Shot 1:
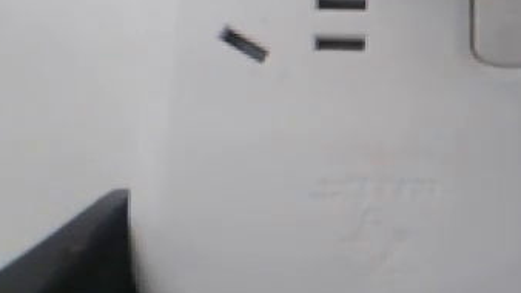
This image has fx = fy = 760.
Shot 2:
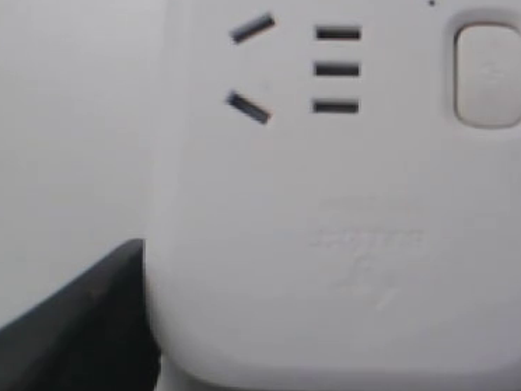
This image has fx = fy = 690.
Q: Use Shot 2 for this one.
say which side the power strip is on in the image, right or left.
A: right
